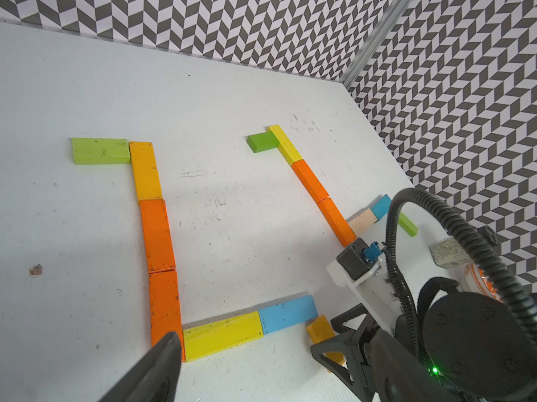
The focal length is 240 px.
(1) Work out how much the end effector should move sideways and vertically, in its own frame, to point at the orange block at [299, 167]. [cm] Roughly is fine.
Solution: 7 cm right, 8 cm down
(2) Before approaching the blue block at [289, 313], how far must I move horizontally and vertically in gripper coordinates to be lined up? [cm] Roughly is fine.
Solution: 3 cm right, 18 cm down
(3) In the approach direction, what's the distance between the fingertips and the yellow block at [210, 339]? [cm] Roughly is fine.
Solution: 11 cm
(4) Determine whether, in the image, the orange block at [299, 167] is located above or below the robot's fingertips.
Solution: above
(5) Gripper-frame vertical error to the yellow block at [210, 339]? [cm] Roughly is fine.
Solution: 16 cm down
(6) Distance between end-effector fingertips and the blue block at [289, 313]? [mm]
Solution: 245 mm
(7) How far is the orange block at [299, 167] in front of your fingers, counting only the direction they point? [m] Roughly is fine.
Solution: 0.39 m
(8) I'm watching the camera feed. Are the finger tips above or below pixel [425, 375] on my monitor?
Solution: above
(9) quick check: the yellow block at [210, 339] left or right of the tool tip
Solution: left
